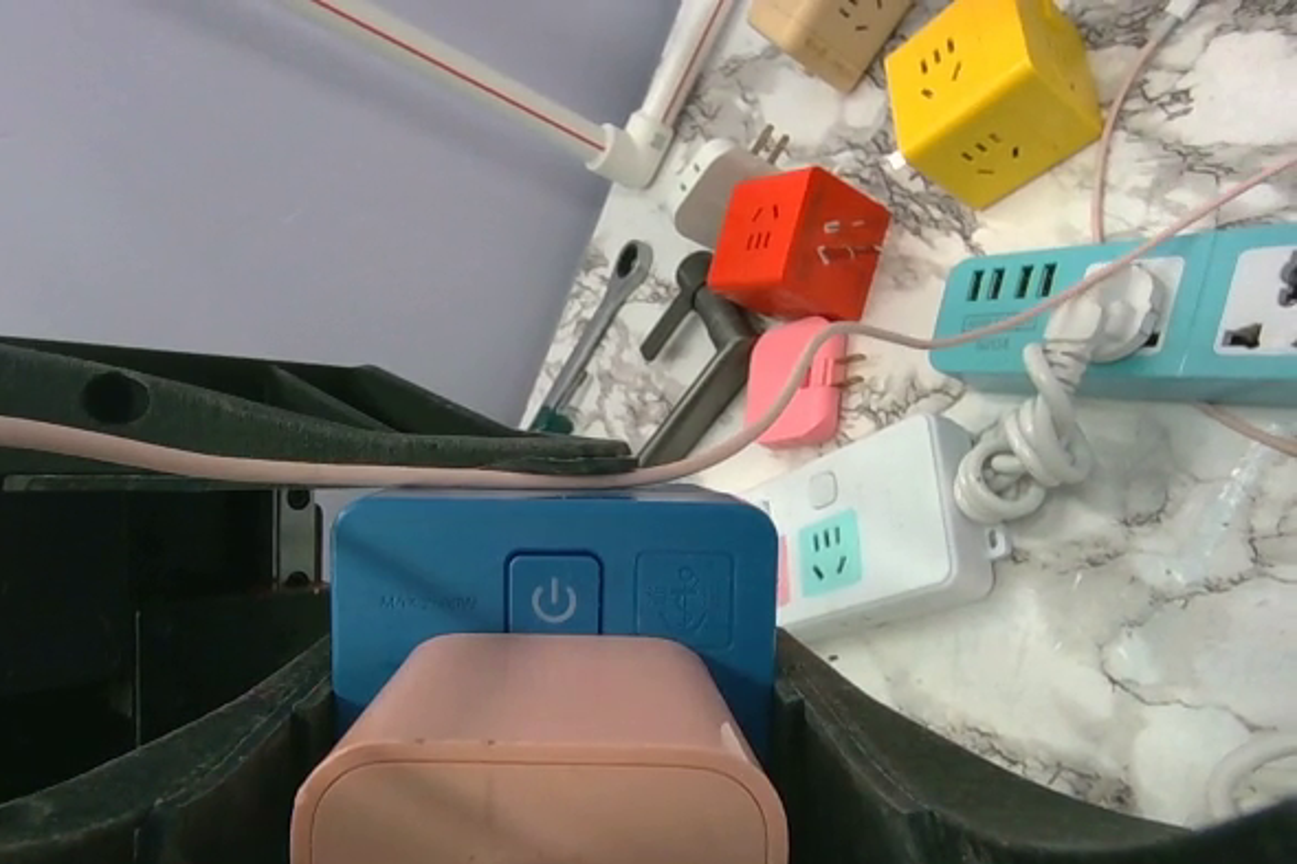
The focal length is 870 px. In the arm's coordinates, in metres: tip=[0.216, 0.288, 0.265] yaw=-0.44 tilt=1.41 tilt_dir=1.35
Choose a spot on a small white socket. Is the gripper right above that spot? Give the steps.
Small white socket: pixel (882, 539)
Spot straight below the gripper: (1196, 768)
Gap right in the picture ≈ -0.081 m
Gap up in the picture ≈ 0.104 m
Picture right, in the arm's axes = (cos(yaw), sin(yaw)) = (cos(-0.44), sin(-0.44)) = (0.905, -0.426)
Picture up, in the arm's axes = (-sin(yaw), cos(yaw)) = (0.426, 0.905)
Move = gap right × picture right + gap up × picture up = -0.081 × (0.905, -0.426) + 0.104 × (0.426, 0.905) = (-0.029, 0.129) m
New position = tip + move = (0.216, 0.288) + (-0.029, 0.129) = (0.187, 0.417) m
Distance to move = √((-0.029)² + 0.129²) = 0.132 m
Lined up (within 0.02 m)? 0.132 ≥ 0.02, so no
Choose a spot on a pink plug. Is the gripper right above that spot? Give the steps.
Pink plug: pixel (541, 816)
Spot straight below the gripper: (1196, 768)
Gap right in the picture ≈ 0.050 m, ignoring height (the point only appears left of the landing spot because of the viewpoint)
Gap up in the picture ≈ -0.035 m
Picture right, in the arm's axes = (cos(yaw), sin(yaw)) = (cos(-0.44), sin(-0.44)) = (0.905, -0.426)
Picture up, in the arm's axes = (-sin(yaw), cos(yaw)) = (0.426, 0.905)
Move = gap right × picture right + gap up × picture up = 0.050 × (0.905, -0.426) + (-0.035) × (0.426, 0.905) = (0.030, -0.053) m
New position = tip + move = (0.216, 0.288) + (0.030, -0.053) = (0.246, 0.235) m
Distance to move = √(0.030² + (-0.053)²) = 0.061 m
Lined up (within 0.02 m)? 0.061 ≥ 0.02, so no
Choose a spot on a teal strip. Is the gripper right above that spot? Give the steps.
Teal strip: pixel (1196, 302)
Spot straight below the gripper: (1196, 768)
Gap right in the picture ≈ 0.055 m
Gap up in the picture ≈ 0.137 m
Picture right, in the arm's axes = (cos(yaw), sin(yaw)) = (cos(-0.44), sin(-0.44)) = (0.905, -0.426)
Picture up, in the arm's axes = (-sin(yaw), cos(yaw)) = (0.426, 0.905)
Move = gap right × picture right + gap up × picture up = 0.055 × (0.905, -0.426) + 0.137 × (0.426, 0.905) = (0.108, 0.101) m
New position = tip + move = (0.216, 0.288) + (0.108, 0.101) = (0.324, 0.389) m
Distance to move = √(0.108² + 0.101²) = 0.148 m
Lined up (within 0.02 m)? 0.148 ≥ 0.02, so no
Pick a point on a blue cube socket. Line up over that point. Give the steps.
Blue cube socket: pixel (416, 572)
Spot straight below the gripper: (1196, 768)
Gap right in the picture ≈ 0.022 m, ignoring height (the point only appears left of the landing spot because of the viewpoint)
Gap up in the picture ≈ -0.003 m
Picture right, in the arm's axes = (cos(yaw), sin(yaw)) = (cos(-0.44), sin(-0.44)) = (0.905, -0.426)
Picture up, in the arm's axes = (-sin(yaw), cos(yaw)) = (0.426, 0.905)
Move = gap right × picture right + gap up × picture up = 0.022 × (0.905, -0.426) + (-0.003) × (0.426, 0.905) = (0.019, -0.012) m
New position = tip + move = (0.216, 0.288) + (0.019, -0.012) = (0.235, 0.276) m
Distance to move = √(0.019² + (-0.012)²) = 0.022 m
Lined up before moving (within 0.02 m)? 0.022 ≥ 0.02, so no
